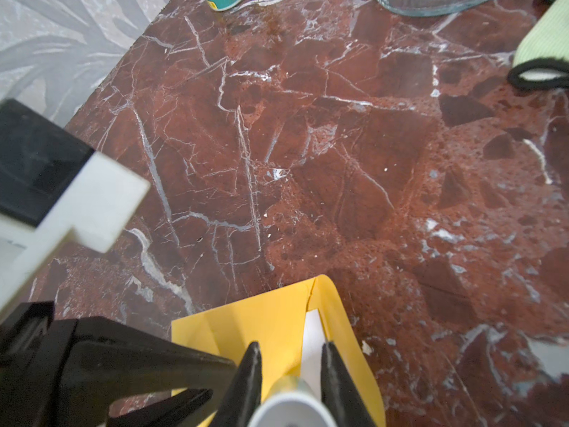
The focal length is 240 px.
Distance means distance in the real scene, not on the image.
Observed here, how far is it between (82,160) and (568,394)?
203mm

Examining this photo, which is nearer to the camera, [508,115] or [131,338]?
[131,338]

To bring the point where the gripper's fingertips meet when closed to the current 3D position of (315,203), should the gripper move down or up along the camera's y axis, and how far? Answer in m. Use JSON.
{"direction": "up", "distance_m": 0.057}

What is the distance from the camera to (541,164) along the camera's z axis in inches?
4.95

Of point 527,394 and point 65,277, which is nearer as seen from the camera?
point 527,394

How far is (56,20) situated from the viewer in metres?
0.36

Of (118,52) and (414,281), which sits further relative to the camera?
(118,52)

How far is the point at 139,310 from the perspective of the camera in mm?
190

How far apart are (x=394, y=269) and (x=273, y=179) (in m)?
0.10

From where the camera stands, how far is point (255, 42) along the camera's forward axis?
0.26m

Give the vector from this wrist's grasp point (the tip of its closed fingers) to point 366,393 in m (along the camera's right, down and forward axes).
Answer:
(0.038, 0.032, 0.023)

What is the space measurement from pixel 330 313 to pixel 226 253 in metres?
0.09

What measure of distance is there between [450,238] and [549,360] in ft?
0.19

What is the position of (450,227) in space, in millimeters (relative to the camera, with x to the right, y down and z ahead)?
(92, 7, 131)

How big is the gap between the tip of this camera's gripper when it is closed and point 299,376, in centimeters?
4.7

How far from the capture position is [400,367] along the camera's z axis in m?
0.12

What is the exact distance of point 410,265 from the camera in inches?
5.18

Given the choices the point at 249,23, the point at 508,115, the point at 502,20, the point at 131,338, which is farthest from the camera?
the point at 249,23

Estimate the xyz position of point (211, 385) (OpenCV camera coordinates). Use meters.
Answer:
(-0.038, 0.083, 0.125)

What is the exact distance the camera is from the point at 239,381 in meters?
0.07

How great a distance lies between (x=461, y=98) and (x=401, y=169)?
0.197ft

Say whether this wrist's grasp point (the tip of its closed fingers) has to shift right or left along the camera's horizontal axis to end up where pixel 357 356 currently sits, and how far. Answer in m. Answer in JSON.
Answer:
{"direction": "right", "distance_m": 0.036}

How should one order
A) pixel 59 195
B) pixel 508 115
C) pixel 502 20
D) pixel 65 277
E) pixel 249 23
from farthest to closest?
pixel 249 23 → pixel 65 277 → pixel 502 20 → pixel 508 115 → pixel 59 195

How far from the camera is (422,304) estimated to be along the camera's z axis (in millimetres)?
123

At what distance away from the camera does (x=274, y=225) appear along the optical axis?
17.3 cm

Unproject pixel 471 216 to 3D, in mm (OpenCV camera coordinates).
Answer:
(102, 2, 129)

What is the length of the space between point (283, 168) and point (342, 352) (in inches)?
4.84
